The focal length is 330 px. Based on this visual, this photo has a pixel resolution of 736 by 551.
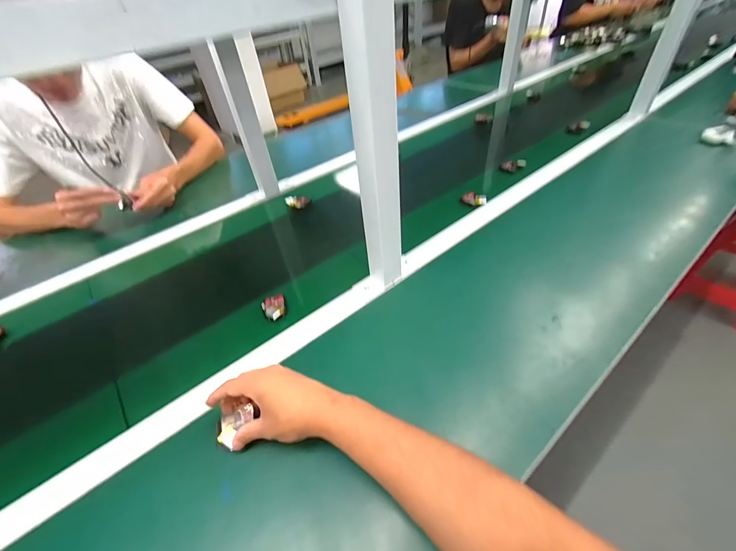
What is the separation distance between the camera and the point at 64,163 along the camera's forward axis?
819 millimetres

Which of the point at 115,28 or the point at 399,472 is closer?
the point at 115,28

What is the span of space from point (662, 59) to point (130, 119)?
4.397 feet

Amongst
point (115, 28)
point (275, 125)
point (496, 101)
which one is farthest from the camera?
point (275, 125)

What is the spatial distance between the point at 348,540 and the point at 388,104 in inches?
17.55

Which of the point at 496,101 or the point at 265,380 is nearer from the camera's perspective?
the point at 265,380

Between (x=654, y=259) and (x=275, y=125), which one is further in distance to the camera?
(x=275, y=125)

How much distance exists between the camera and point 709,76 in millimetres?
1094

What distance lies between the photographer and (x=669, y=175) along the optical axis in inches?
35.42

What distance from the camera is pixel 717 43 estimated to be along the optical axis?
1.261 m

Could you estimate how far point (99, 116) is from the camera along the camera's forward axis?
80.9 cm

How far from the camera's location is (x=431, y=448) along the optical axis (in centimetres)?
31.0

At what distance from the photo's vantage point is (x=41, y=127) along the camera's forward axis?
2.506 ft

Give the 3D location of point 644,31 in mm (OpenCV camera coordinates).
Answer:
(1269, -1121, 1516)

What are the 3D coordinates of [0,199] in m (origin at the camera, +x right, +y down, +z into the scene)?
(-0.849, -0.175, 0.763)

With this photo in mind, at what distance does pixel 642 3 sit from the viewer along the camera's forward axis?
1.746 metres

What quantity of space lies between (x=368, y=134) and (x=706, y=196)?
0.884m

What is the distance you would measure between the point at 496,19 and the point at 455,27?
0.176 meters

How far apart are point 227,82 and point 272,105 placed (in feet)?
7.141

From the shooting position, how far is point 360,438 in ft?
1.047

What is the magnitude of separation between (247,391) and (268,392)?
0.024m

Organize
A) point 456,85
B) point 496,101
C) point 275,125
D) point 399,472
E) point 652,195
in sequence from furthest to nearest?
point 275,125, point 456,85, point 496,101, point 652,195, point 399,472

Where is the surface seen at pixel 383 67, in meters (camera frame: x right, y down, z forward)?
(0.017, -0.217, 0.345)
